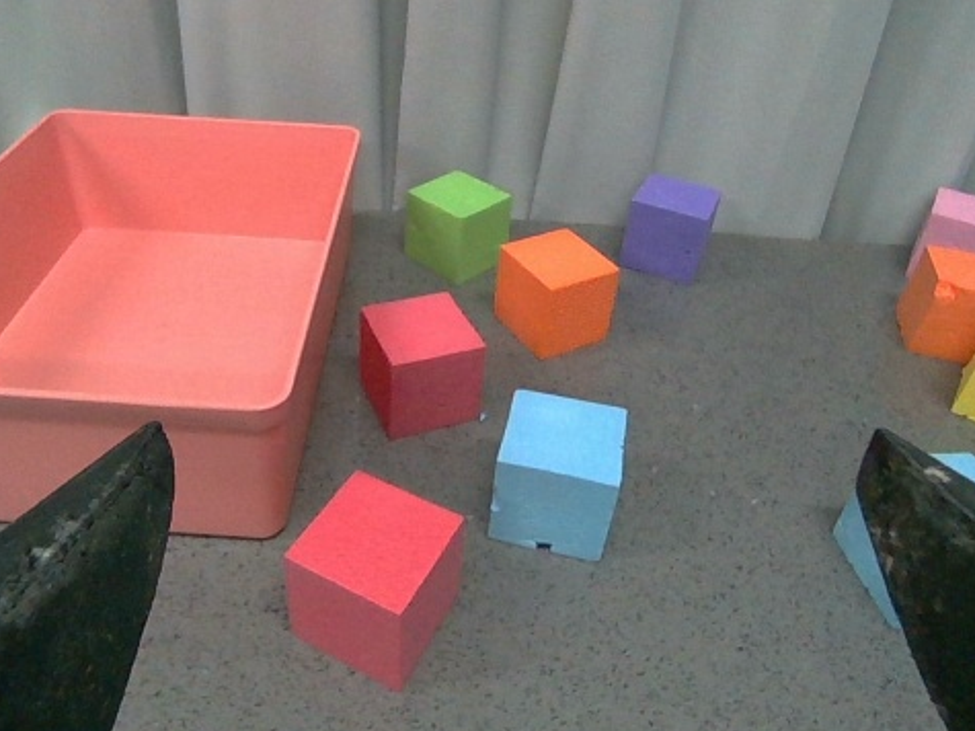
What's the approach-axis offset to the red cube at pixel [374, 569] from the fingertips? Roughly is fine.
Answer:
That'd be 17 cm.
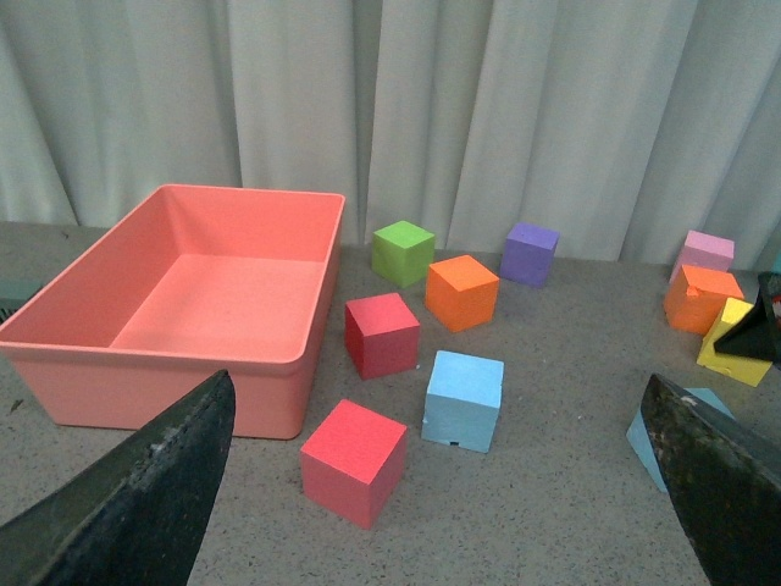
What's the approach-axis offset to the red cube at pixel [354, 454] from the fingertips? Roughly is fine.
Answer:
That'd be 17 cm.
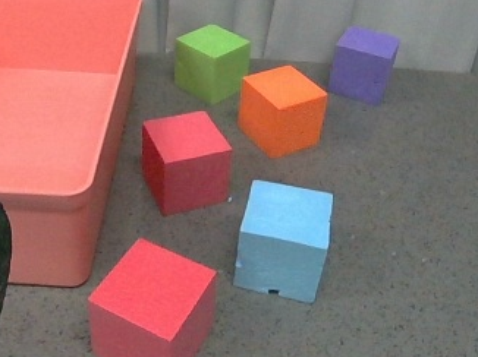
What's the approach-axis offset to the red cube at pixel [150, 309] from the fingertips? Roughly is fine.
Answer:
That'd be 17 cm.
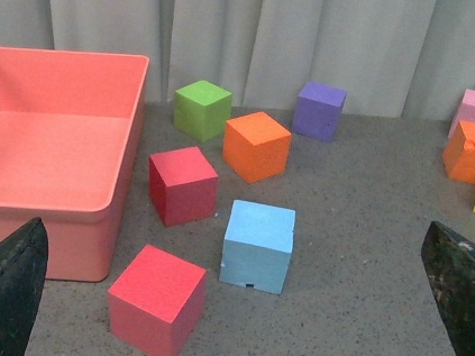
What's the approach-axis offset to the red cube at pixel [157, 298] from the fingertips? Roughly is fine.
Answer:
That'd be 17 cm.
